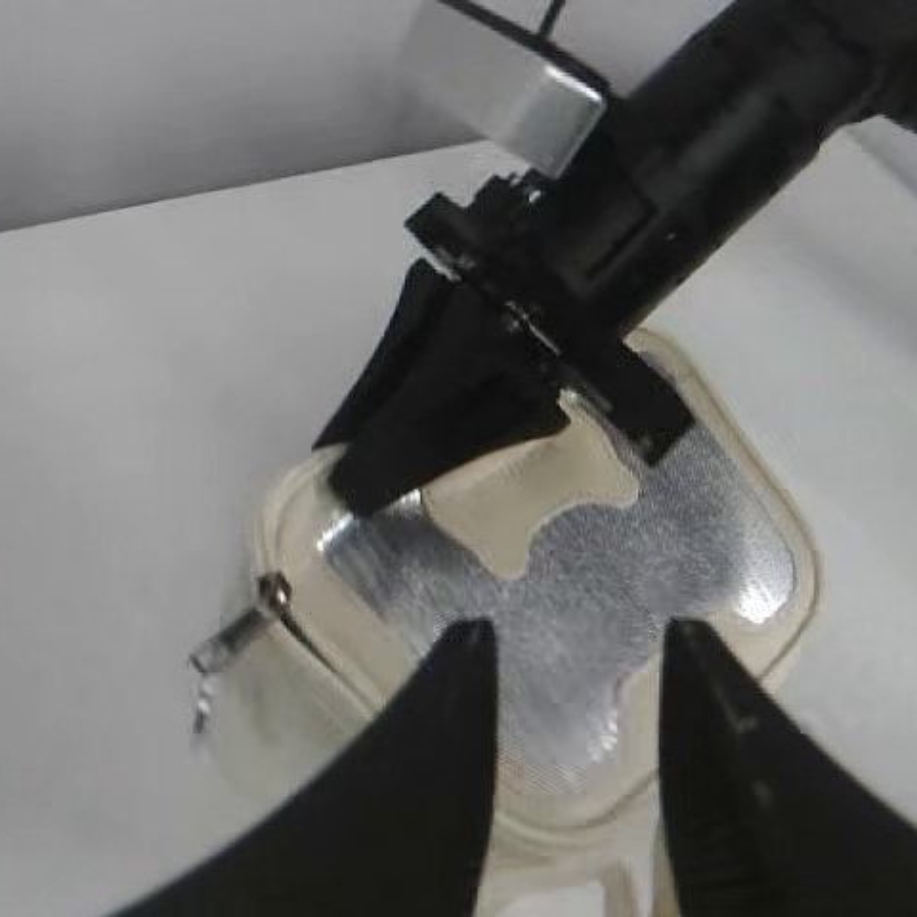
the bag at (709,556) L-R distance from jaws: 5.0 centimetres to the right
axial distance tip to the bag at (709,556): 19.5 centimetres
